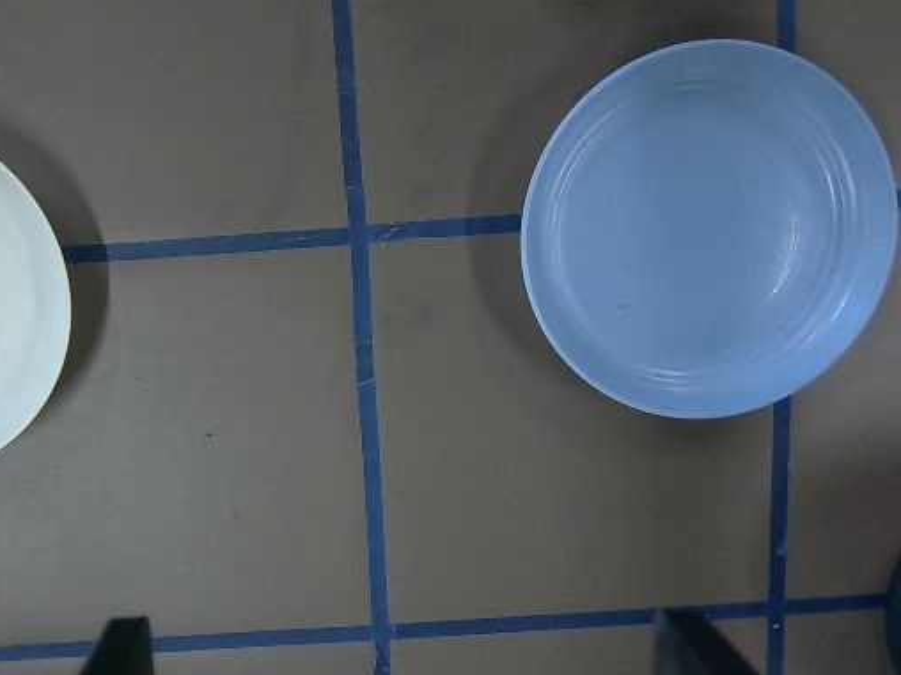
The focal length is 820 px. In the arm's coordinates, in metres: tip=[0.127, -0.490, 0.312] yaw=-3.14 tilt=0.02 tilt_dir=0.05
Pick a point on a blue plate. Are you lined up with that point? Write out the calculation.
Blue plate: pixel (710, 215)
Going straight down, the gripper lands at: (371, 383)
Gap right in the image ≈ 0.190 m
Gap up in the image ≈ 0.094 m
Image right, in the arm's axes = (cos(yaw), sin(yaw)) = (cos(-3.14), sin(-3.14)) = (-1.000, -0.002)
Image up, in the arm's axes = (-sin(yaw), cos(yaw)) = (0.002, -1.000)
Move = gap right × image right + gap up × image up = 0.190 × (-1.000, -0.002) + 0.094 × (0.002, -1.000) = (-0.190, -0.094) m
Goal = tip + move = (0.127, -0.490) + (-0.190, -0.094) = (-0.063, -0.584) m
Distance to move = √((-0.190)² + (-0.094)²) = 0.212 m
Lined up (within 0.02 m)? 0.212 ≥ 0.02, so no
